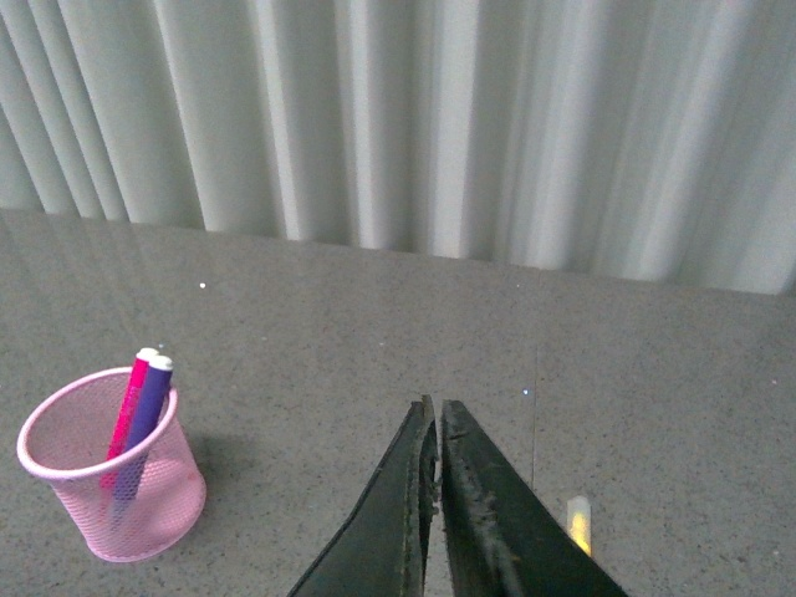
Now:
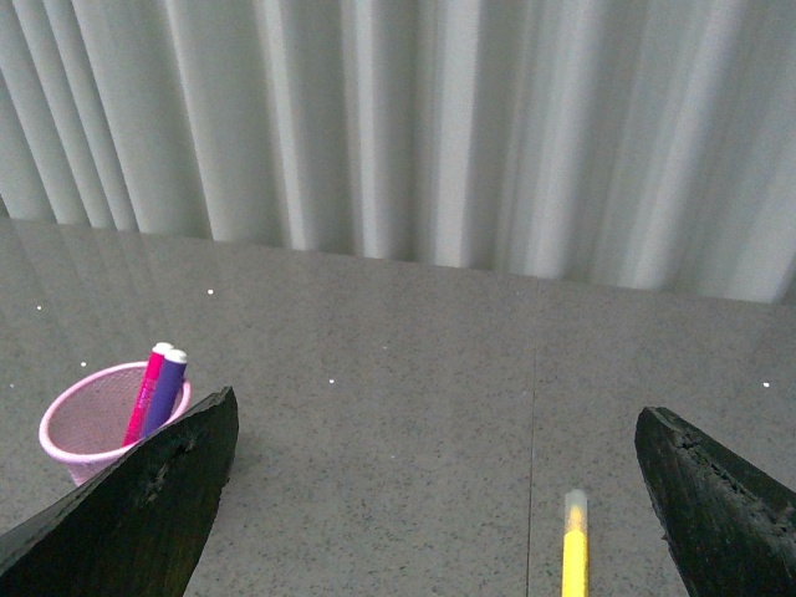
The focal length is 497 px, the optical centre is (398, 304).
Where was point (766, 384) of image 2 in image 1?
[774, 382]
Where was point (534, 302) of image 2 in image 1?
[535, 295]
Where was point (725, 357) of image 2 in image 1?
[732, 353]
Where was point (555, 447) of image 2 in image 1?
[557, 449]
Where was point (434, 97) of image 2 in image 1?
[432, 82]
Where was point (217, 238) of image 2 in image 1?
[209, 228]
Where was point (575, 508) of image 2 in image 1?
[578, 515]
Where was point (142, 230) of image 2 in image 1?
[132, 220]
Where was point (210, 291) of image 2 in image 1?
[202, 285]
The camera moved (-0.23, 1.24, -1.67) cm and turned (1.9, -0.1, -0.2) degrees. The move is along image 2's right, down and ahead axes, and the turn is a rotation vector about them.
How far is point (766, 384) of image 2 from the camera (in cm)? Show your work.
In image 1: (774, 382)
Lens distortion: small
With the camera's turn undone = (774, 382) rotated by (-1.9, 0.1, 0.2) degrees = (777, 400)
Disparity in y = 400 - 384 = 16 px
Pixels from centre = 400 - 304 = 96 px
Depth = (focal length · move down - pixels from centre · move ahead) / disparity = (497 · 1.24 - 96 · (-1.67)) / 16 = (616.28 - (-160.32)) / 16 = 776.6 / 16 = 48.5 cm
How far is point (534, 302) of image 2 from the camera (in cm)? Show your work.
In image 1: (535, 295)
Lens distortion: small
With the camera's turn undone = (535, 295) rotated by (-1.9, 0.1, 0.2) degrees = (536, 312)
Disparity in y = 312 - 302 = 10 px
Pixels from centre = 312 - 304 = 8 px
Depth = (focal length · move down - pixels from centre · move ahead) / disparity = (497 · 1.24 - 8 · (-1.67)) / 10 = (616.28 - (-13.36)) / 10 = 629.64 / 10 = 63.0 cm
